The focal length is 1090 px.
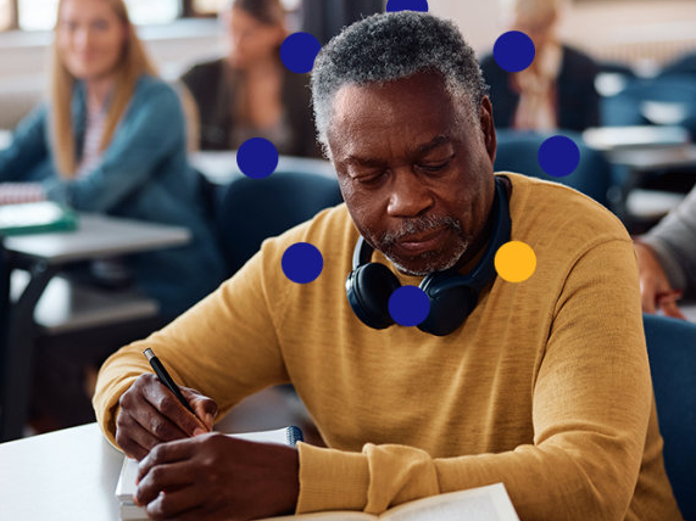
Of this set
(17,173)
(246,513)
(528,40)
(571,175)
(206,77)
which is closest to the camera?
(246,513)

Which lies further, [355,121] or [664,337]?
[664,337]

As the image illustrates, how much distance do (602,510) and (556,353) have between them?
0.57 ft

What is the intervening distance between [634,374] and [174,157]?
220 centimetres

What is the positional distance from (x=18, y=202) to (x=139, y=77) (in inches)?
19.9

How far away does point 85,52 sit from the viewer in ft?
10.3

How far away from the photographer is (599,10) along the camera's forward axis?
28.2ft

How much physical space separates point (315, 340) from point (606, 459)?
43cm

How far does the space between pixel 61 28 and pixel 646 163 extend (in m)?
1.97

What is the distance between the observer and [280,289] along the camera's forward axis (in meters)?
1.37

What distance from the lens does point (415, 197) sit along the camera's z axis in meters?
1.14

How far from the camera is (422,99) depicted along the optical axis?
112cm

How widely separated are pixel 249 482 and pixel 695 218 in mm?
1414

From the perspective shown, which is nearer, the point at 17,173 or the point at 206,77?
the point at 17,173

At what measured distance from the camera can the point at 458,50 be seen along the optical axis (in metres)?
1.16

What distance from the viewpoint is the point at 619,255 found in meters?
1.18

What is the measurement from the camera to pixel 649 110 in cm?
546

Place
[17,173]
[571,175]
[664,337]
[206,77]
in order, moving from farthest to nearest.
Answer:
[206,77] → [17,173] → [571,175] → [664,337]

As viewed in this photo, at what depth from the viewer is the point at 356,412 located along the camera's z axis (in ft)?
4.32

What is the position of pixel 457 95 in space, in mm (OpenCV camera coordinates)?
(114, -172, 1144)

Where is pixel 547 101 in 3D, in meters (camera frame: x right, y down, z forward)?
(0.79, -0.63, 4.35)

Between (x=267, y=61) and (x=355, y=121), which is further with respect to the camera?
(x=267, y=61)

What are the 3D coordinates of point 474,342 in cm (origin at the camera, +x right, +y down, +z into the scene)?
(14, 9, 122)
